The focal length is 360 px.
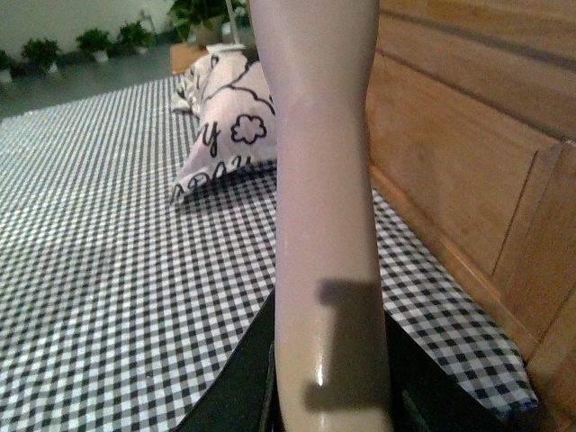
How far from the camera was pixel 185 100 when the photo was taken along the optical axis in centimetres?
110.9

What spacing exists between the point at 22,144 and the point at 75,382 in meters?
0.978

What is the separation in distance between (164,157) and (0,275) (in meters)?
0.434

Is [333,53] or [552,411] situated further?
[552,411]

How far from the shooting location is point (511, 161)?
36.2 centimetres

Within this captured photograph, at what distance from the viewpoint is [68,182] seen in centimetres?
89.4

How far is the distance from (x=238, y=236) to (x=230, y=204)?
0.102 m

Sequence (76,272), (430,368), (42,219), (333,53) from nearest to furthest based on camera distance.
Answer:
1. (430,368)
2. (333,53)
3. (76,272)
4. (42,219)

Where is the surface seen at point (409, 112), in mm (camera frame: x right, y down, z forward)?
(177, -157, 521)

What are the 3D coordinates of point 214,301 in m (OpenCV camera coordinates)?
(-0.111, 0.122, 0.541)

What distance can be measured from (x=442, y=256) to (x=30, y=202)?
901 millimetres

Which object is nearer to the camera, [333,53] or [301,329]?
[301,329]

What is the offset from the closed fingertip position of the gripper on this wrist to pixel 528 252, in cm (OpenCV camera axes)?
(24.4, 1.1, 27.2)

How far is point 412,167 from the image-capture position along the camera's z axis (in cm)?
55.1

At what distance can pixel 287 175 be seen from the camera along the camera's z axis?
3.45 inches

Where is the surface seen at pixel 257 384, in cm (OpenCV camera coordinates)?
(-0.6, 3.2, 6.9)

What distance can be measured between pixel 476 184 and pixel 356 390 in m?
0.421

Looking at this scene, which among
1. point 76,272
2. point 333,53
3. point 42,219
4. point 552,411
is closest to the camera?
point 333,53

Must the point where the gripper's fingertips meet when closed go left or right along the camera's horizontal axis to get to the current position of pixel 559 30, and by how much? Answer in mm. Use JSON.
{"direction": "right", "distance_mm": 206}

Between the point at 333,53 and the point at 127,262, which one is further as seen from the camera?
the point at 127,262

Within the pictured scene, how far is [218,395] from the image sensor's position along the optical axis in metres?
0.063

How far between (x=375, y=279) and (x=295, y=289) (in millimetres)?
17

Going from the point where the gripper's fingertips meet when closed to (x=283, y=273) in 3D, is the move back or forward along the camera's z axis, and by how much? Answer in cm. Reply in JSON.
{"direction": "back", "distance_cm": 2.2}

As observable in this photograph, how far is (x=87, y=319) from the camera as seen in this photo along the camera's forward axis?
0.546 meters

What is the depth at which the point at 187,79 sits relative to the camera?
1.059m

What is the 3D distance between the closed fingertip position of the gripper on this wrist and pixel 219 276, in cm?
49.6

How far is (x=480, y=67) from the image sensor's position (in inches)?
14.54
